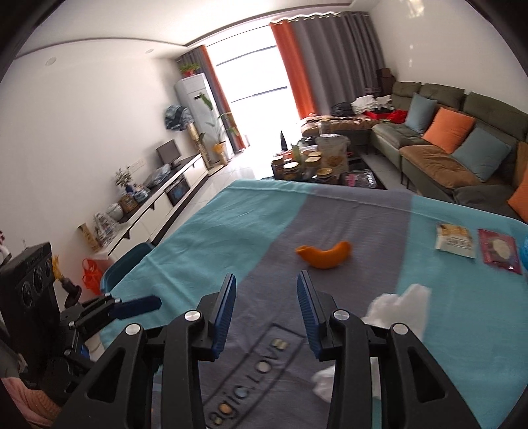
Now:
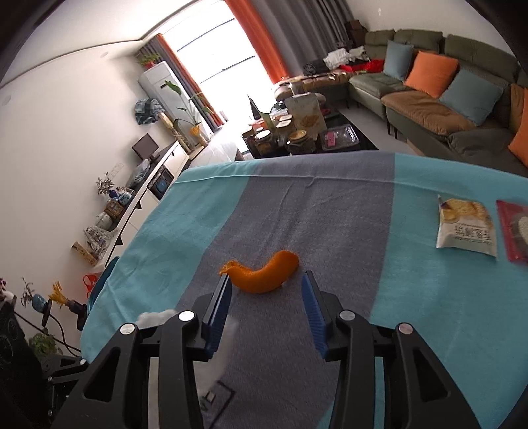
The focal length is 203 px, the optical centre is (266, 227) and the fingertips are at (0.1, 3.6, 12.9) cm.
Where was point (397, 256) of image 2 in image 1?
[412, 253]
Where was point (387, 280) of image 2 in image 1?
[406, 266]
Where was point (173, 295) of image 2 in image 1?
[240, 271]
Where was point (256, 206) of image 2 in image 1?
[315, 215]
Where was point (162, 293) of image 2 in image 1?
[226, 269]
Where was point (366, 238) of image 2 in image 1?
[393, 241]
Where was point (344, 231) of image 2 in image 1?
[380, 236]
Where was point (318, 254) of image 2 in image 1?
[363, 248]
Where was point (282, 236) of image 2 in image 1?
[337, 236]
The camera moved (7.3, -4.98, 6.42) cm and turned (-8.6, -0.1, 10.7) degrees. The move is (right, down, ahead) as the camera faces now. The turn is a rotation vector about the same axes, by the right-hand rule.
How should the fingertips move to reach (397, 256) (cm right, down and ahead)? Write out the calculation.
In image 1: (412, 253)
Lens distortion: too large to triangulate
Estimated depth ≈ 11.6 cm
Right of the camera ≈ 8.9 cm
Down from the camera ≈ 1.9 cm
From the fingertips = (right, down, depth) − fingertips = (8.9, 1.9, 11.6) − (0.1, 3.6, 12.9) = (8.8, -1.7, -1.3) cm
Would the fingertips close on that exact spot? no
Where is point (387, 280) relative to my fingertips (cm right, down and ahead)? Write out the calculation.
In image 1: (406, 266)
Lens distortion: too large to triangulate
Estimated depth ≈ 11.0 cm
Right of the camera ≈ 7.8 cm
Down from the camera ≈ 3.4 cm
From the fingertips = (right, down, depth) − fingertips = (7.8, 3.4, 11.0) − (0.1, 3.6, 12.9) = (7.7, -0.2, -1.9) cm
Would the fingertips close on that exact spot? no
